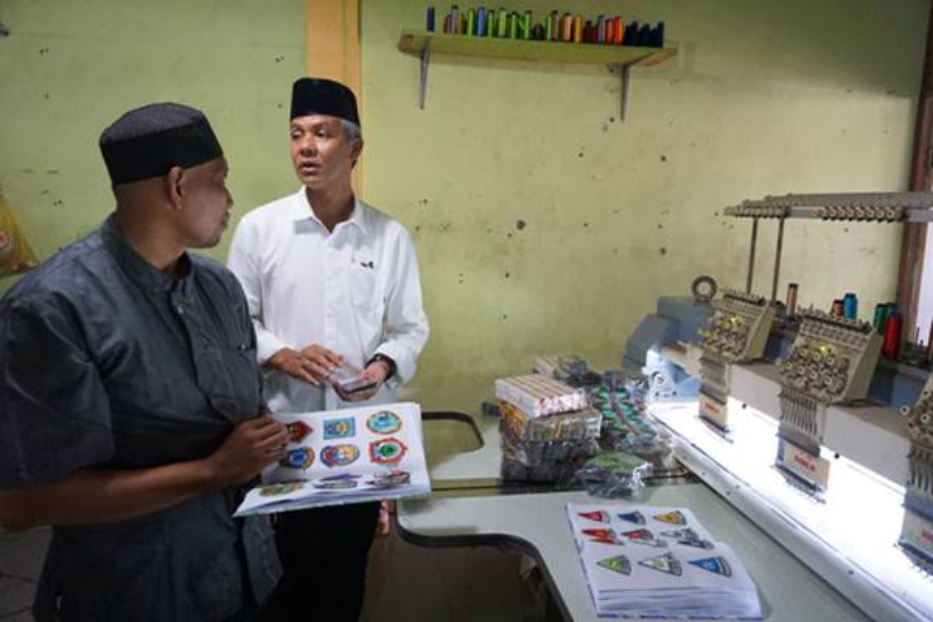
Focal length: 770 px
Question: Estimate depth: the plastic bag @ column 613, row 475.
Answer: I'd estimate 1.96m.

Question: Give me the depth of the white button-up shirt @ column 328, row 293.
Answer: The depth is 2.37m.

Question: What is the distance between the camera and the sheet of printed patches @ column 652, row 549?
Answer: The depth is 1.70m.

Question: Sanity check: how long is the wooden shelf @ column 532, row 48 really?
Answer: Somewhere around 1.11m.

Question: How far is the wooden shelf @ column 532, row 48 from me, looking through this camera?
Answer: Approximately 3.12m.

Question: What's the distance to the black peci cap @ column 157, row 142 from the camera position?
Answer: The depth is 1.53m.

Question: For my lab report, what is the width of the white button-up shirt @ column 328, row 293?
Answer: 0.59m, roughly.

